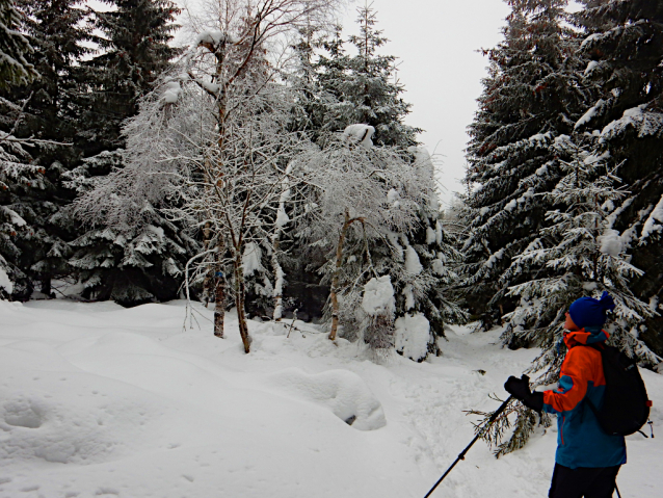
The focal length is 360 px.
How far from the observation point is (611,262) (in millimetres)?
5980

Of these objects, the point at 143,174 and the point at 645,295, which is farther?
the point at 143,174

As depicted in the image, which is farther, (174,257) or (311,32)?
(174,257)

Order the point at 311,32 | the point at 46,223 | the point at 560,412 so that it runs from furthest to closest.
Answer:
1. the point at 46,223
2. the point at 311,32
3. the point at 560,412

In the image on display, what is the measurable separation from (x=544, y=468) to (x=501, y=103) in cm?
1211

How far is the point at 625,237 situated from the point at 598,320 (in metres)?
5.01

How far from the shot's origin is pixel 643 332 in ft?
21.0

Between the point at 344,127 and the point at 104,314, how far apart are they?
9691 millimetres

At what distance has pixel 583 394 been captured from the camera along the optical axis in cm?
253

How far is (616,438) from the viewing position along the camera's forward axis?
8.43 ft

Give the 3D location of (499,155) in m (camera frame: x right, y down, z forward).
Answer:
(5.97, -3.33, 12.66)

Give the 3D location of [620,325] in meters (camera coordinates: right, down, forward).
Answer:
(4.76, 1.27, 5.86)

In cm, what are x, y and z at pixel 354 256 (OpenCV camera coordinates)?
(73, 23, 1111)

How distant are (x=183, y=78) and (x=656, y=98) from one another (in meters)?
9.74

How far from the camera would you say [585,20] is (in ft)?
24.7

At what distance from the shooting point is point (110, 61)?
14.7 meters

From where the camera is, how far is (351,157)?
29.4ft

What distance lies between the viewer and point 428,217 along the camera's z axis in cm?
1189

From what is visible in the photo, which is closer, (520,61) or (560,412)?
(560,412)

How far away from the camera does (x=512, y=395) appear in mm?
2812

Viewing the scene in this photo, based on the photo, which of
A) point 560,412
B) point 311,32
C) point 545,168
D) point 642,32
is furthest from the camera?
point 545,168

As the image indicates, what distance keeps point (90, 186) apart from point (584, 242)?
15.7 meters

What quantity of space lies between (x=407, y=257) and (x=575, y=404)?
28.5ft
